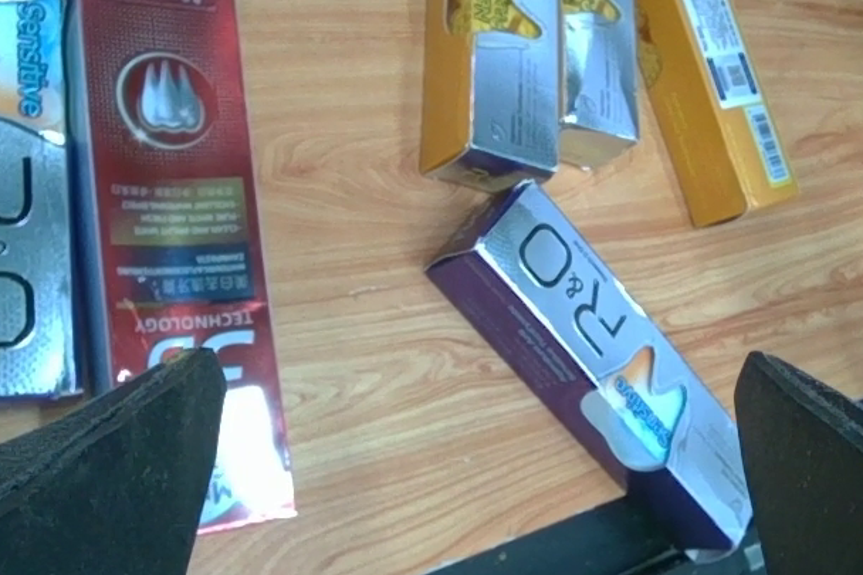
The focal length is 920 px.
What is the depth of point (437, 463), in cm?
38.6
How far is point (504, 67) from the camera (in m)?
0.404
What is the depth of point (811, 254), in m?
0.563
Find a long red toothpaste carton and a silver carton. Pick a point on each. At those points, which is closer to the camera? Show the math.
Long red toothpaste carton: pixel (163, 162), depth ≈ 31.1 cm
Silver carton: pixel (599, 119), depth ≈ 42.7 cm
Compare the depths: 31.1 < 42.7
Closer to the camera: long red toothpaste carton
